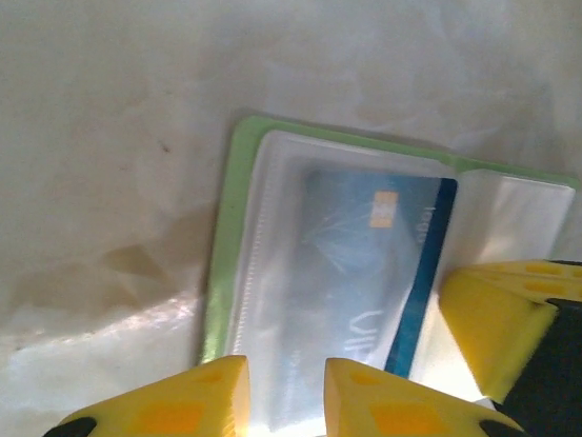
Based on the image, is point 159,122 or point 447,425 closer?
point 447,425

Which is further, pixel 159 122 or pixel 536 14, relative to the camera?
pixel 536 14

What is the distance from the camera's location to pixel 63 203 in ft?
0.288

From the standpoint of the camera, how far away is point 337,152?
11.4cm

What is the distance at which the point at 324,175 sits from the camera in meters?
0.111

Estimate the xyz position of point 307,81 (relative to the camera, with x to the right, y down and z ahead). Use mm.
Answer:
(4, -35, 106)

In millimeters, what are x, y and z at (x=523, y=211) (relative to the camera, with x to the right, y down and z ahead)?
(86, -3, 154)

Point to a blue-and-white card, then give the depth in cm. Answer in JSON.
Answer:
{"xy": [364, 256], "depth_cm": 12.2}

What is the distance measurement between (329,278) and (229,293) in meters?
0.029

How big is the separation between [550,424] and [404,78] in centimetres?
10.1

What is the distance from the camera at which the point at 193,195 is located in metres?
0.101

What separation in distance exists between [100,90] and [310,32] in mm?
51

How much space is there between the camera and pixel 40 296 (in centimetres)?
9.1

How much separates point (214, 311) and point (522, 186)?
11.7cm

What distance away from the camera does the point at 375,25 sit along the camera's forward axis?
11.0cm

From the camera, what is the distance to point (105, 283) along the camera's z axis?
0.320 feet

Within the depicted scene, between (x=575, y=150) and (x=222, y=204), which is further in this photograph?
(x=575, y=150)

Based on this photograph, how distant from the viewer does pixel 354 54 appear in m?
0.109
